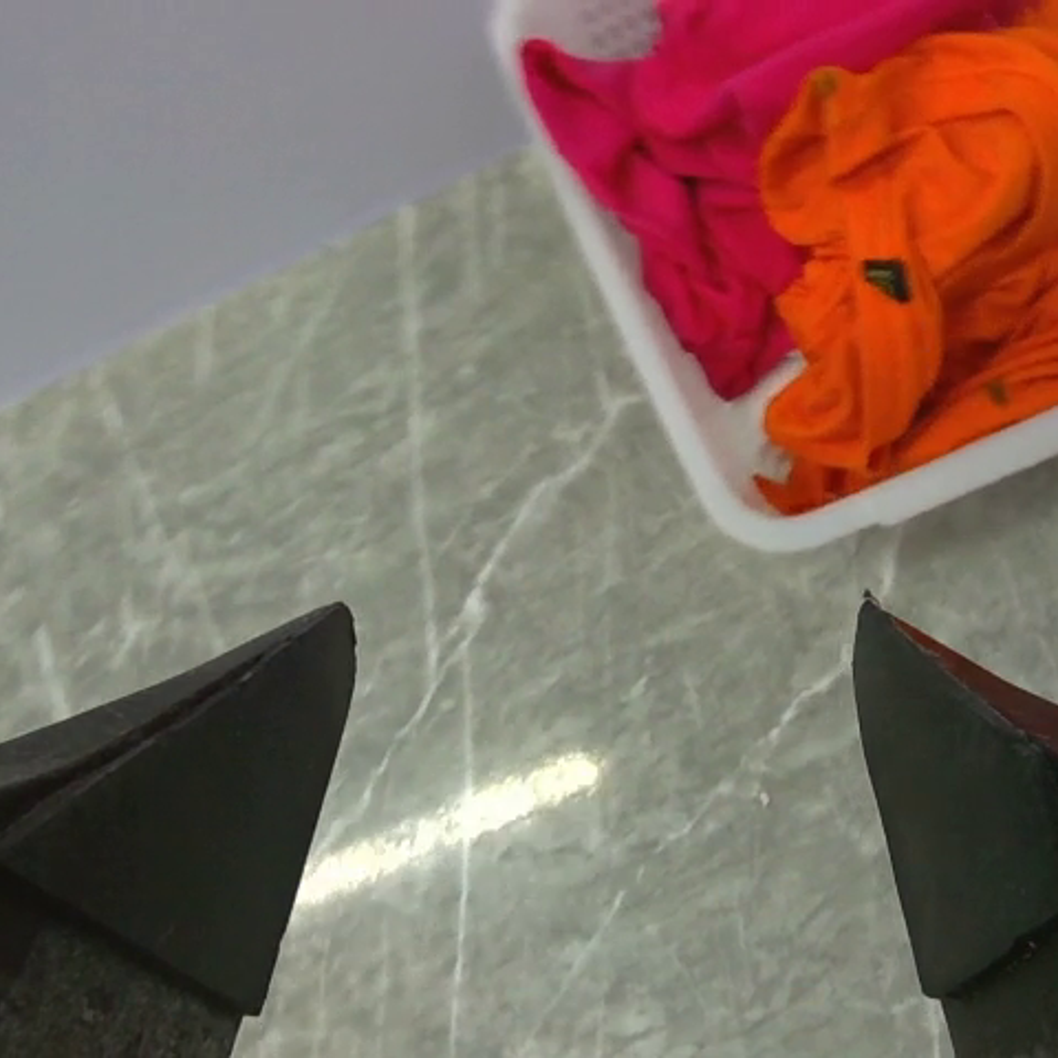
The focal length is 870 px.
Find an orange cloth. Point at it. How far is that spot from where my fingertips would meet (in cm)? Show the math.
Where the fingertips would meet: at (599, 633), depth ≈ 14.9 cm
Orange cloth: at (1012, 199), depth ≈ 31.9 cm
Forward = object depth - fingertip depth = 31.9 - 14.9 = 17.0 cm
Right of the fingertips ≈ 14.7 cm
Down from the fingertips ≈ -14.0 cm
Distance = √(forward² + right² + down²) = √(17.0² + 14.7² + (-14.0)²) = 26.5 cm
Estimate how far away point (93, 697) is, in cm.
51.8
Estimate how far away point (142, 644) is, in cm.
52.0
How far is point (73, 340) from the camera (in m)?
0.565
